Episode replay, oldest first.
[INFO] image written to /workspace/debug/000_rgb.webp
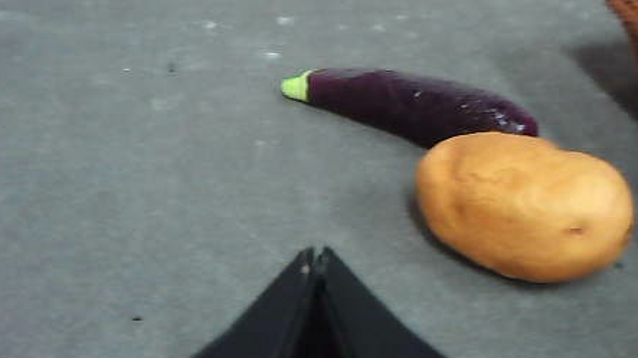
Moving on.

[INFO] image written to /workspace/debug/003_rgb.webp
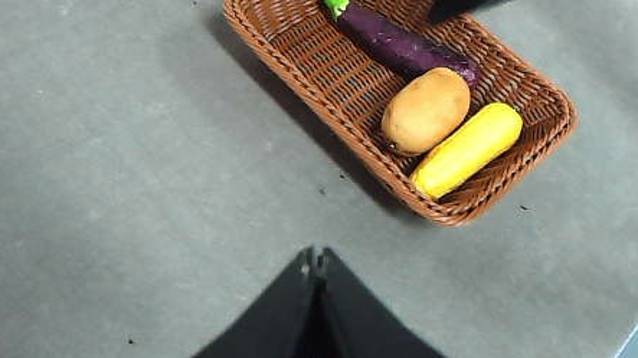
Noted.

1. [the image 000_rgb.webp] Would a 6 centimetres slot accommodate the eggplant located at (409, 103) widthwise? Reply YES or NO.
YES
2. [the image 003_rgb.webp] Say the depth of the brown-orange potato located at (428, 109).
55.1 centimetres or so.
